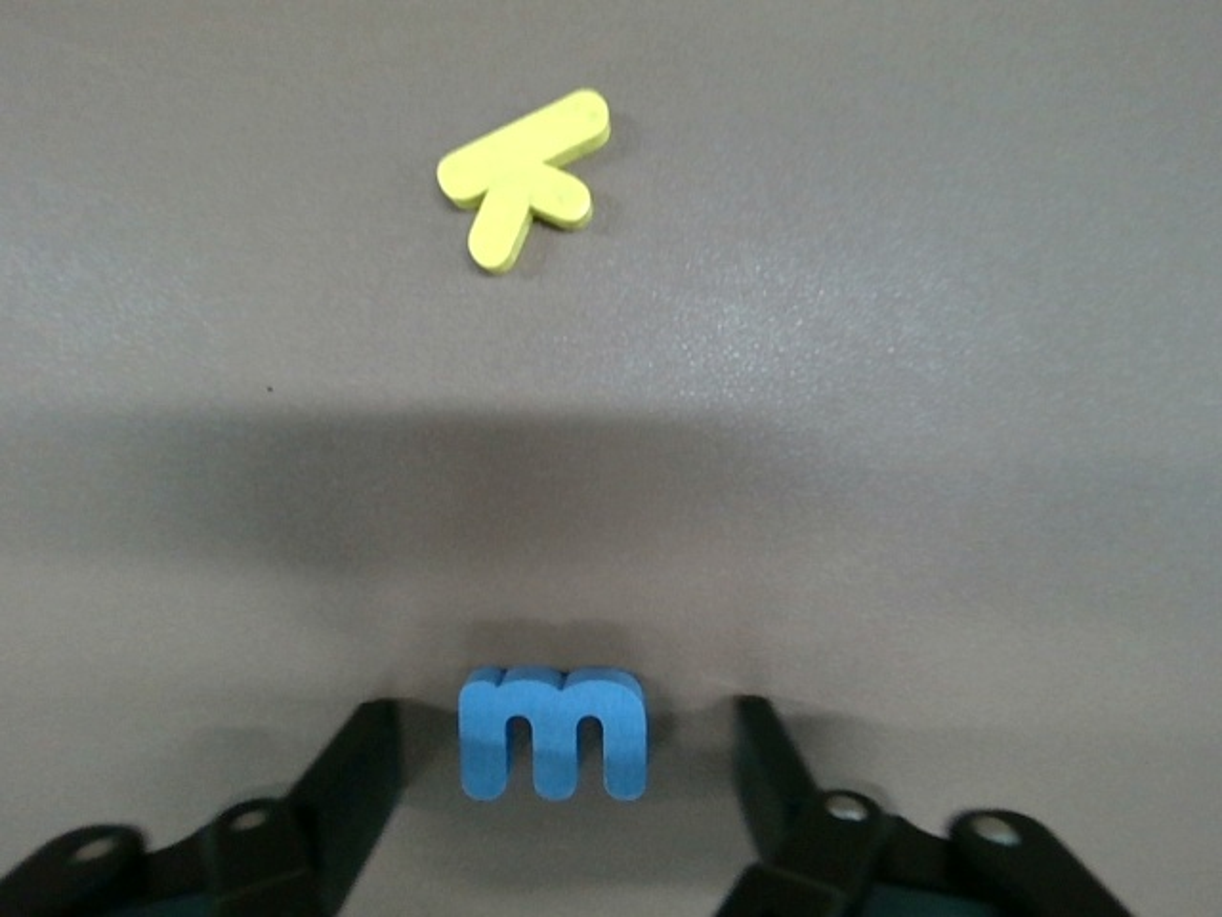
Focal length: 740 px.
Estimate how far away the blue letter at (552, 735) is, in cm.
14.2
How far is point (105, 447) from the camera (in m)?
0.144
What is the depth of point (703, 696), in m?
0.147
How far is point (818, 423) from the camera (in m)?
0.143
